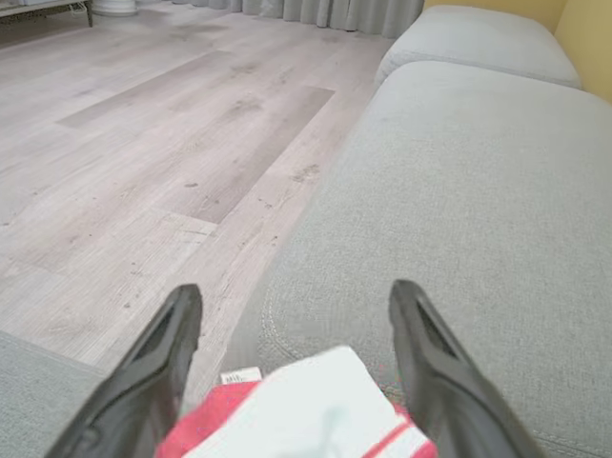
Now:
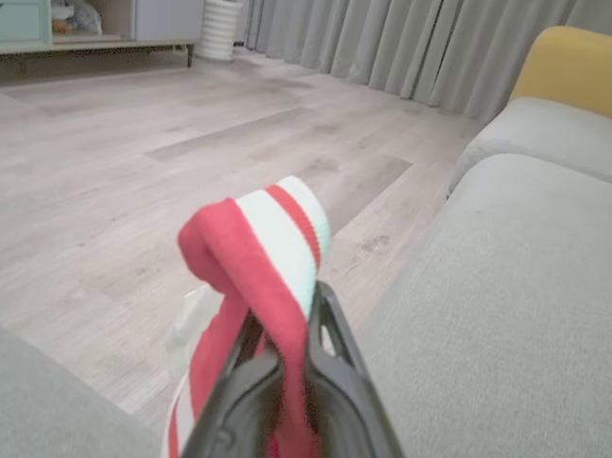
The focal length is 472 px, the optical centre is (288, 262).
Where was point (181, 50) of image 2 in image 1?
[80, 9]
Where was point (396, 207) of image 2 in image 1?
[322, 135]
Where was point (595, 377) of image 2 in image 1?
[487, 242]
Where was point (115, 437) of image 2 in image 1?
[32, 364]
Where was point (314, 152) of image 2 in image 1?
[235, 94]
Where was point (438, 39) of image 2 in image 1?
out of view
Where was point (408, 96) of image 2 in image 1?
[324, 24]
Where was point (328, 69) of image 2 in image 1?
[239, 8]
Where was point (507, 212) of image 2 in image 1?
[412, 115]
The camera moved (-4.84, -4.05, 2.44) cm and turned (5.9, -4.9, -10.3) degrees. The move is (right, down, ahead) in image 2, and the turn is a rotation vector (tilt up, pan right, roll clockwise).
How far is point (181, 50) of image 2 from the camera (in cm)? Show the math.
In image 1: (80, 9)
Lens distortion: small
With the camera's turn undone = (80, 9) rotated by (-5.9, 4.9, 10.3) degrees = (175, 48)
Parallax in x = 175 - 181 = -6 px, too small to triangulate
Estimated depth ~ 297.4 cm
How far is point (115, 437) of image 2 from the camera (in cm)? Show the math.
In image 1: (32, 364)
Lens distortion: small
With the camera's turn undone = (32, 364) rotated by (-5.9, 4.9, 10.3) degrees = (59, 367)
Parallax in y = 367 - 437 = -70 px
Pixels from centre = 367 - 262 = 105 px
Depth = (focal length * move down - pixels from centre * move ahead) / parallax = (472 * (-4.05) - 105 * 2.44) / (-70) = (-1911.6 - 256.2) / (-70) = -2167.8 / (-70) = 31.0 cm
